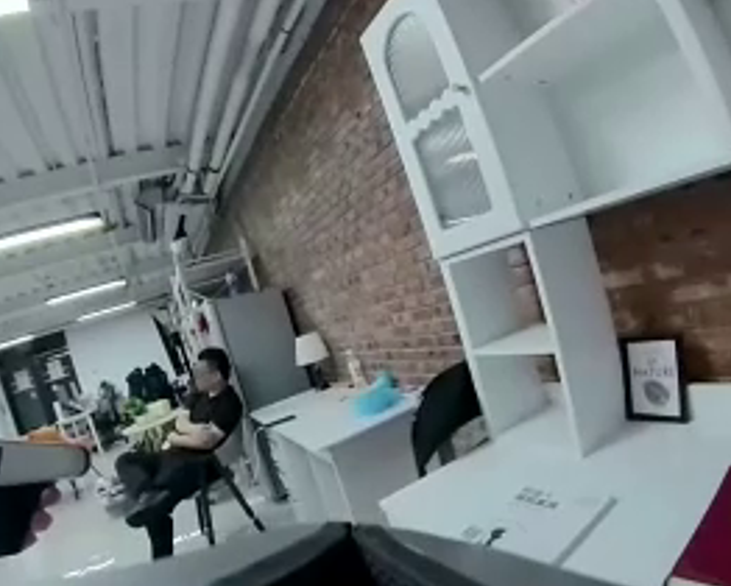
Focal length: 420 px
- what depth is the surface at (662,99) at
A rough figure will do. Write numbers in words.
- Twenty-nine inches.
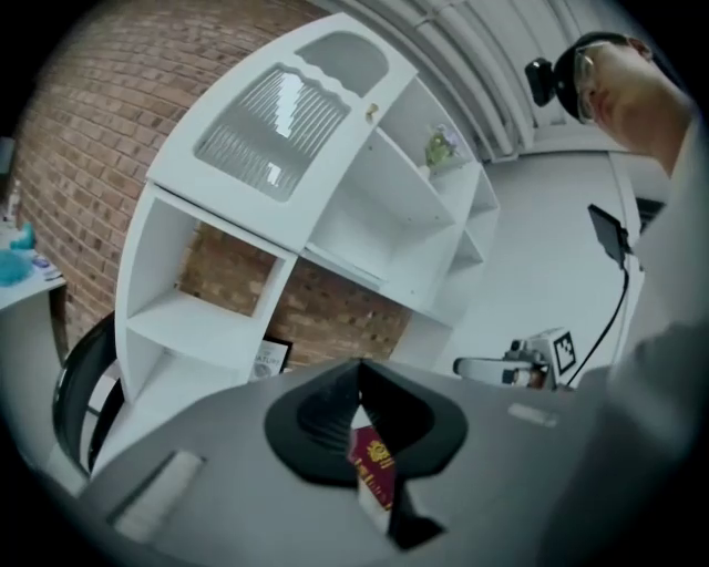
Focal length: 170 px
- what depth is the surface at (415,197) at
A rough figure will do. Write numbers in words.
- Nineteen inches.
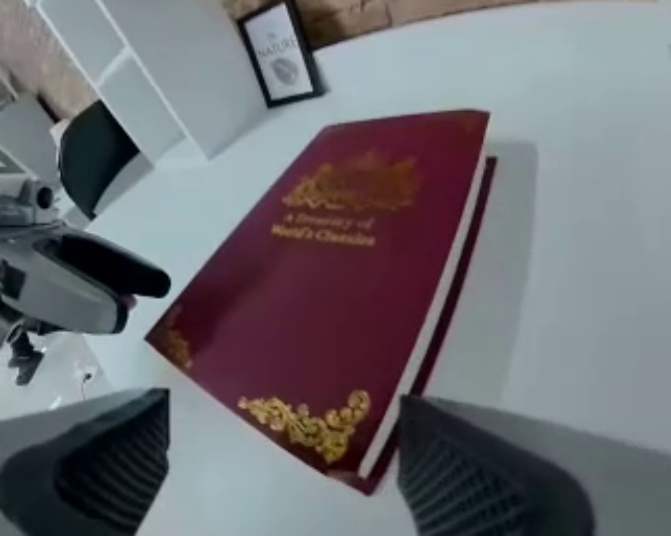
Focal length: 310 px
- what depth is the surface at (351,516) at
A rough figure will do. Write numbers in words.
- Five inches.
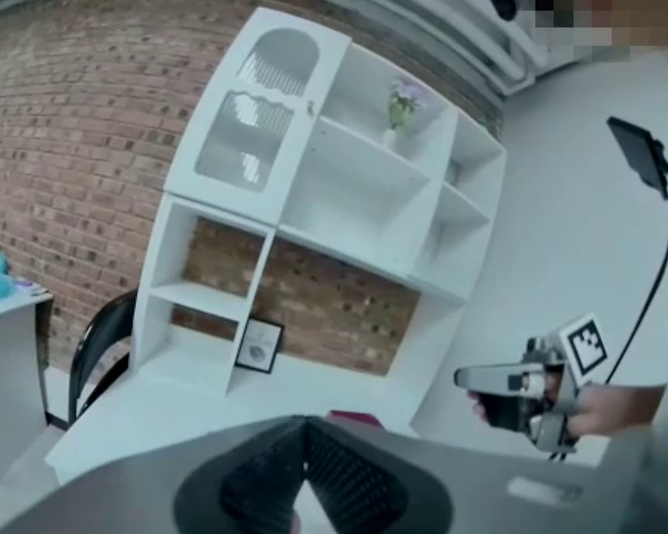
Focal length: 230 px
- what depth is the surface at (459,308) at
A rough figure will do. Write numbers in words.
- Thirty-two inches.
